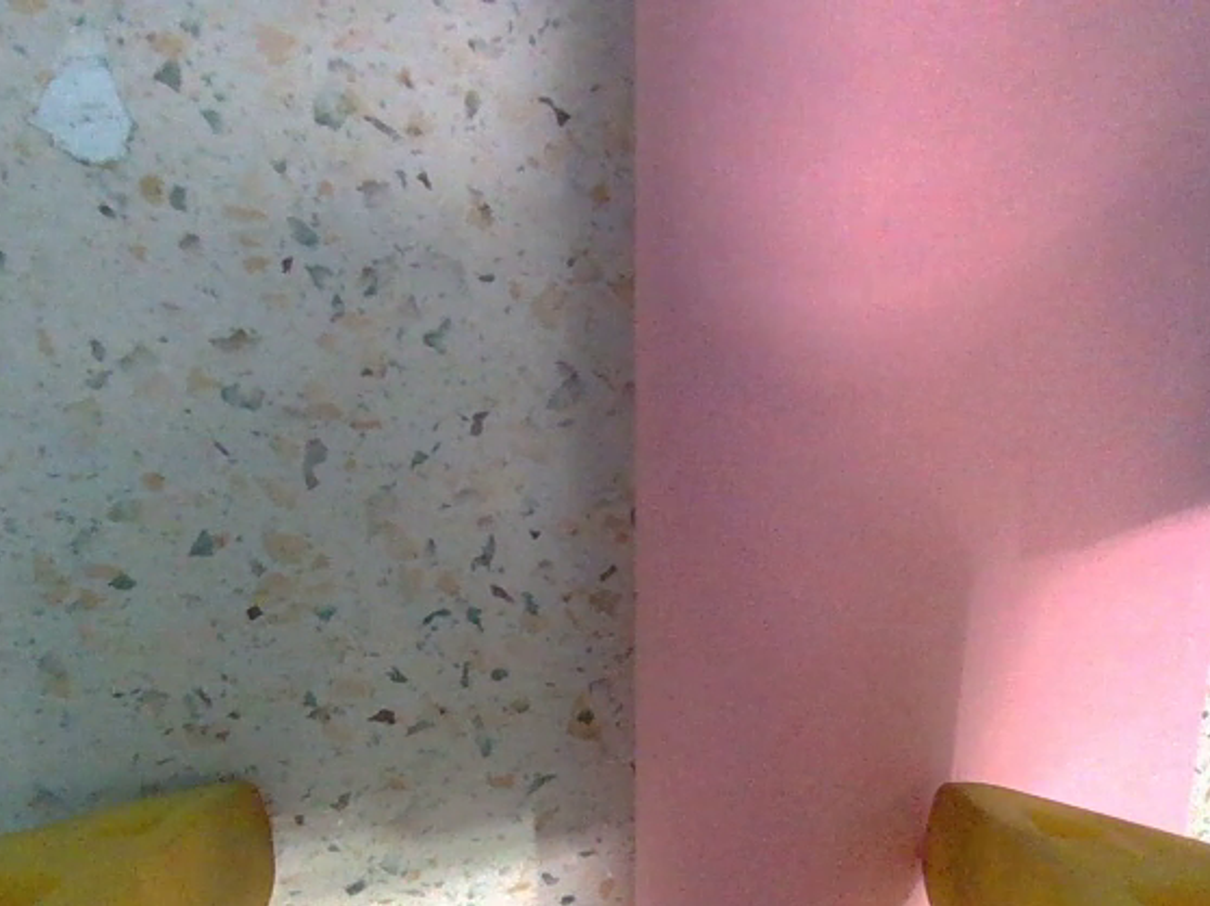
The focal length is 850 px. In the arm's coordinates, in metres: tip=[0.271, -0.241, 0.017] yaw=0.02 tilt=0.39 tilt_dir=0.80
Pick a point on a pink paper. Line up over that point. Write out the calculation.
Pink paper: pixel (955, 243)
Going straight down, the gripper lands at: (572, 789)
Offset right in the picture ≈ 0.044 m
Offset up in the picture ≈ 0.064 m
Picture right, in the arm's axes = (cos(yaw), sin(yaw)) = (cos(0.02), sin(0.02)) = (1.000, 0.020)
Picture up, in the arm's axes = (-sin(yaw), cos(yaw)) = (-0.020, 1.000)
Move = offset right · picture right + offset up · picture up = 0.044 · (1.000, 0.020) + 0.064 · (-0.020, 1.000) = (0.043, 0.065) m
Target = tip + move = (0.271, -0.241) + (0.043, 0.065) = (0.314, -0.176) m
Distance to move = √(0.043² + 0.065²) = 0.078 m
Lined up before the move (within 0.02 m)? 0.078 ≥ 0.02, so no
